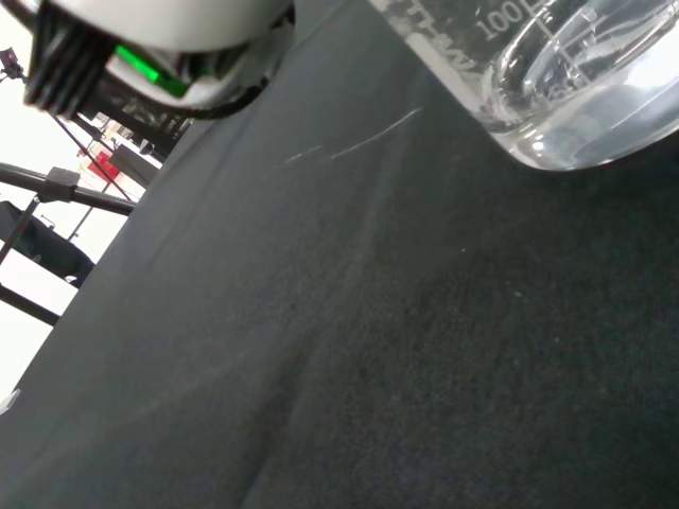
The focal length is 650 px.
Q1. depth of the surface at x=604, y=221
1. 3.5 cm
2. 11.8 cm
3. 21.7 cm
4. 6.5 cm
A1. 2. 11.8 cm

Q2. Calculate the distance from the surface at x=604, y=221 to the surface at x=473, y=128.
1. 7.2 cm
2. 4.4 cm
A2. 1. 7.2 cm

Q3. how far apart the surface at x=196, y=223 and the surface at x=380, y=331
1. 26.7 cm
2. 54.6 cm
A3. 1. 26.7 cm

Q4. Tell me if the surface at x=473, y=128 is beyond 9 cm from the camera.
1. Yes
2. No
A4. 1. Yes

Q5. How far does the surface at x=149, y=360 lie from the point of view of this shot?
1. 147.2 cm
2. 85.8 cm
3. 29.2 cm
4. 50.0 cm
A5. 3. 29.2 cm

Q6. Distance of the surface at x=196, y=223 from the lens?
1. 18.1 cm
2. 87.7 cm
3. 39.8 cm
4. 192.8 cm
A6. 3. 39.8 cm

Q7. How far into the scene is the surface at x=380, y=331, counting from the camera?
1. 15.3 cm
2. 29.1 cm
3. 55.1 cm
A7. 1. 15.3 cm

